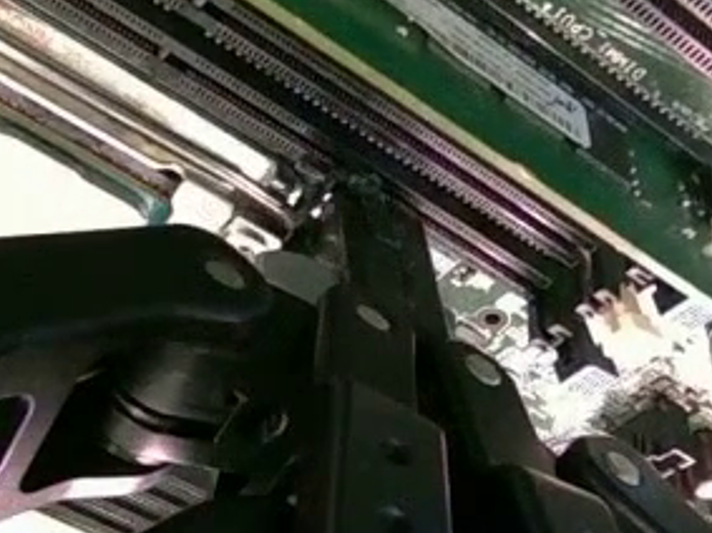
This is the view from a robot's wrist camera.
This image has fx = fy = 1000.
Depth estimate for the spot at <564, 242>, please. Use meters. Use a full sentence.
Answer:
The range from the camera to the spot at <564, 242> is 0.158 m.
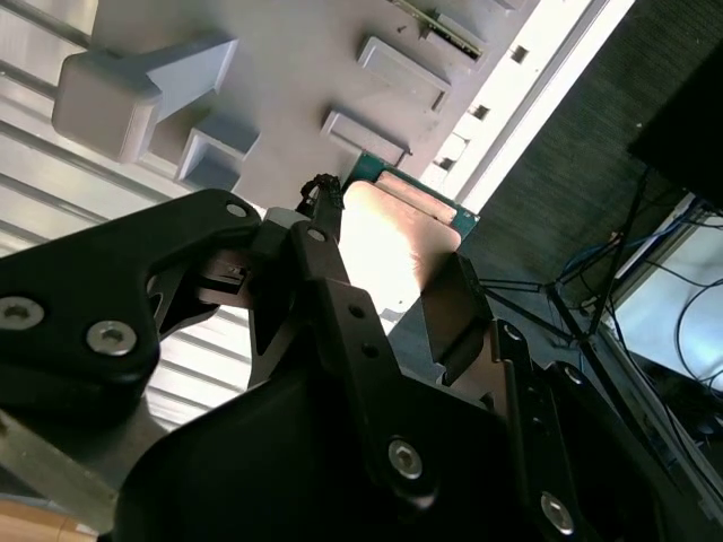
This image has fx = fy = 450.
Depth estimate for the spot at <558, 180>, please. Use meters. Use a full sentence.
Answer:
The range from the camera to the spot at <558, 180> is 1.190 m.
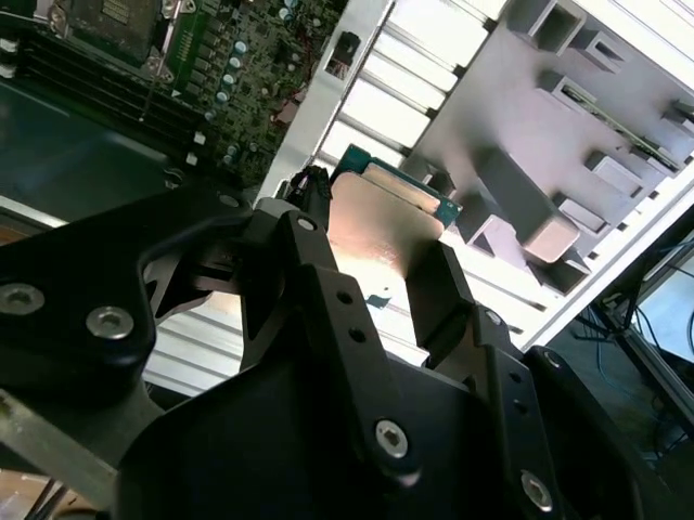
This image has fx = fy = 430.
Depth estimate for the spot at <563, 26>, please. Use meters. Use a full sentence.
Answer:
The range from the camera to the spot at <563, 26> is 0.303 m.
